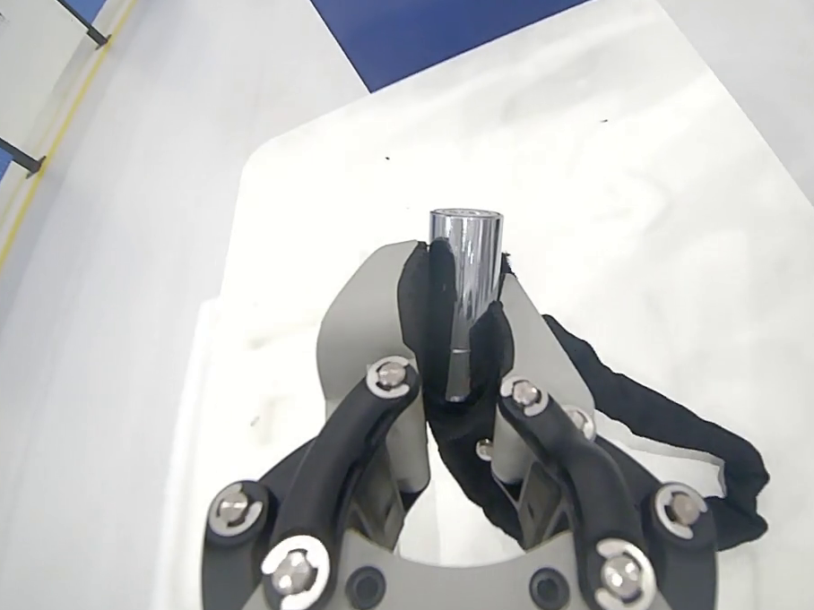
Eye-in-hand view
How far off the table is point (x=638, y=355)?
0 mm
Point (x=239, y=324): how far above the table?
31 mm
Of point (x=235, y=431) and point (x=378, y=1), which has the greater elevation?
point (x=378, y=1)
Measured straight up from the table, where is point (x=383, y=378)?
261 mm
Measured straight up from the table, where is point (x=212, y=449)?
32 mm
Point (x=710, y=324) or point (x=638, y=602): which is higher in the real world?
point (x=638, y=602)
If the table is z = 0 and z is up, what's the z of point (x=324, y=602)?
274 mm
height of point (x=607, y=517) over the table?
254 mm
